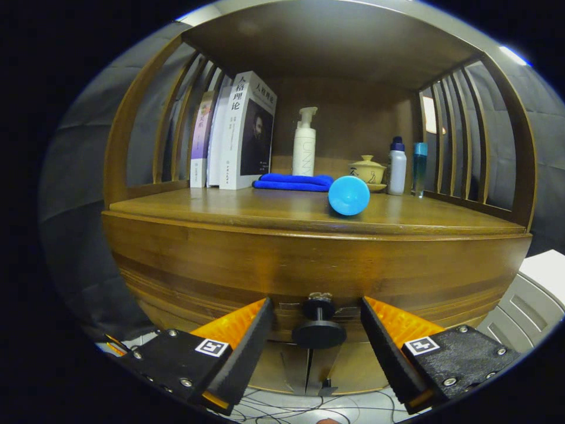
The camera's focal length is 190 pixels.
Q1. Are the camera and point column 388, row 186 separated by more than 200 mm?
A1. yes

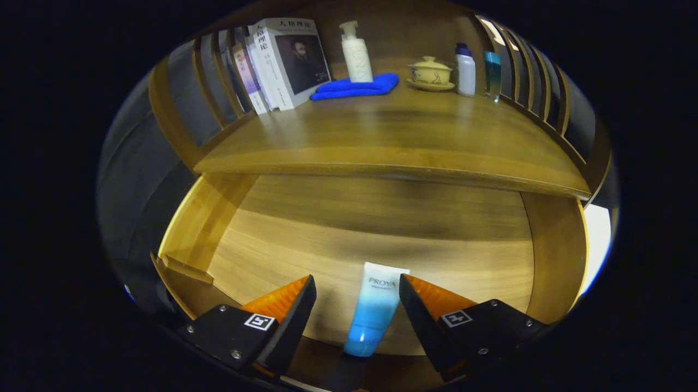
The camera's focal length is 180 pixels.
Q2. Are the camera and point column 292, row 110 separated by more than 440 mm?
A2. no

